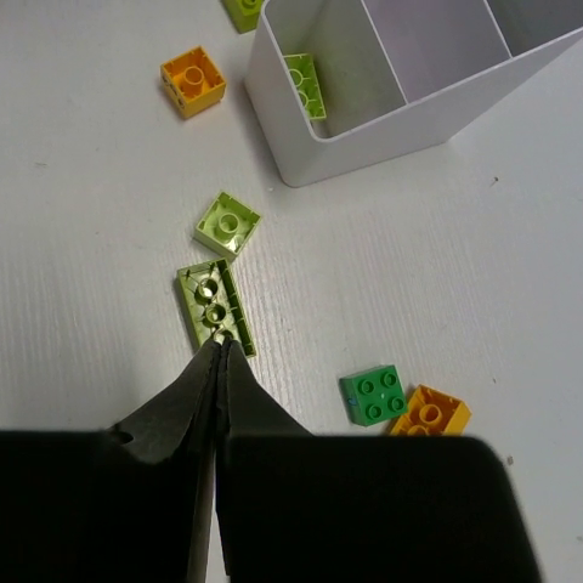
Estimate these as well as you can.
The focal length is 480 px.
closer to the fingertips — the long lime brick located at [214, 304] or the orange brick located at [191, 79]? Return JSON.
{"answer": "long lime brick"}

For a robot that picked up the small lime brick located at [227, 225], which way would it carry it to reach the green brick located at [378, 395], left or right in the frame? Return JSON.
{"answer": "right"}

Moving the green brick located at [378, 395] toward the small lime brick located at [227, 225]: up or down, as seen in the picture? Return JSON.
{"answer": "up"}

